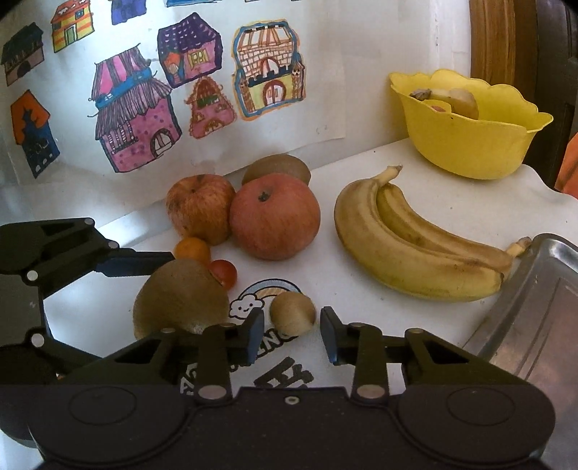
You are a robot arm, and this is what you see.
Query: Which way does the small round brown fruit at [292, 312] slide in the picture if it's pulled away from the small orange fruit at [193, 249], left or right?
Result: Right.
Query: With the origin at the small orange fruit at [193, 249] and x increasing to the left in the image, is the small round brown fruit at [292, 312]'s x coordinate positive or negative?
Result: Negative.
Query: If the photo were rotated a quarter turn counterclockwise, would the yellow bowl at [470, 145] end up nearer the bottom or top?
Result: Top.
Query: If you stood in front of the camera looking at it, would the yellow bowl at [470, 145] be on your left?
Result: Yes.
